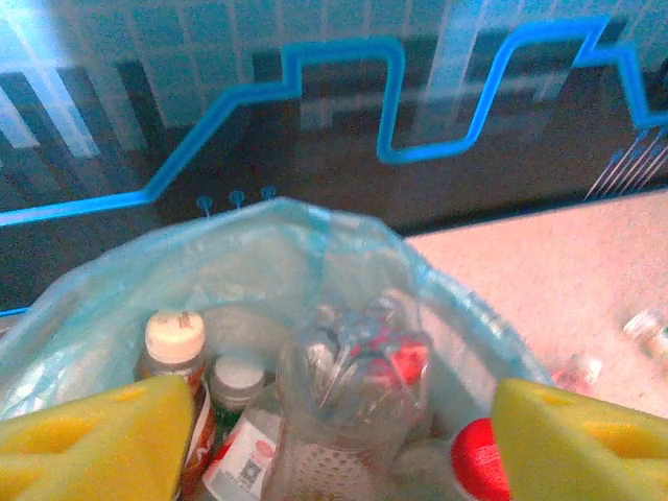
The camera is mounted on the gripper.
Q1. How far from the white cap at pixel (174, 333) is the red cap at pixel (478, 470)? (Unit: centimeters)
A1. 16.7 centimeters.

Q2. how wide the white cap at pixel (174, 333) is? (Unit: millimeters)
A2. 32 millimeters.

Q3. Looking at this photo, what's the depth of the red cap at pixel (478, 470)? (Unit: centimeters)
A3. 15.7 centimeters.

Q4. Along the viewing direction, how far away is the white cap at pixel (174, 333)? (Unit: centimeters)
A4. 22.8 centimeters.

